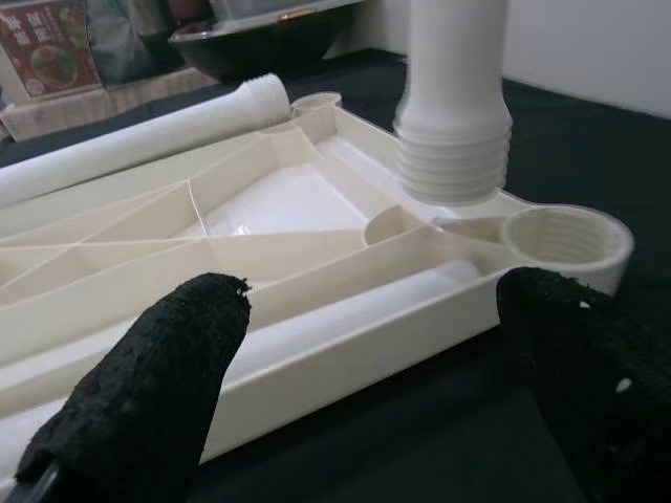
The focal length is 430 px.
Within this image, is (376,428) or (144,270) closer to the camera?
(376,428)

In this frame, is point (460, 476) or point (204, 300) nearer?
point (204, 300)

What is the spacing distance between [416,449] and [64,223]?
31.7 cm

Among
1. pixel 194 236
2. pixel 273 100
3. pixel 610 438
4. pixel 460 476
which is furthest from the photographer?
pixel 273 100

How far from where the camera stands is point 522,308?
9.0 centimetres

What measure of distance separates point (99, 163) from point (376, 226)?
26.2 centimetres

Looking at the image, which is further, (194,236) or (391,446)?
(194,236)

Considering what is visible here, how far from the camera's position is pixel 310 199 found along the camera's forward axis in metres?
0.327

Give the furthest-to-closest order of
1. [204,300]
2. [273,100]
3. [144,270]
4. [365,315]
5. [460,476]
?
1. [273,100]
2. [144,270]
3. [365,315]
4. [460,476]
5. [204,300]

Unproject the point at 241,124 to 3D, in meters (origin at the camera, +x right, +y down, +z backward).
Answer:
(-0.088, -0.116, -0.390)

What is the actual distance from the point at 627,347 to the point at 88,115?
3.415 feet

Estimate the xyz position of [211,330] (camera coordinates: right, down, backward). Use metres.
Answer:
(-0.024, 0.015, -0.082)

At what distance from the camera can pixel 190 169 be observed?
380mm

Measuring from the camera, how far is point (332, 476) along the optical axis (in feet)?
0.494

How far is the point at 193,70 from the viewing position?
3.026 feet

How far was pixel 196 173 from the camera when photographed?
0.380 metres

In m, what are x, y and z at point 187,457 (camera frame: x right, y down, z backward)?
(-0.025, 0.033, -0.070)

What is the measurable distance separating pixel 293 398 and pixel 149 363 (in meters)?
0.104

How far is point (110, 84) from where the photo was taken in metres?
0.882

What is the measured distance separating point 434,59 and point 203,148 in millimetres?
281

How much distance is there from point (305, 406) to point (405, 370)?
46 millimetres

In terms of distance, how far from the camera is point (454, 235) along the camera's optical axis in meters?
0.204

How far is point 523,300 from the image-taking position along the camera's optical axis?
0.292ft
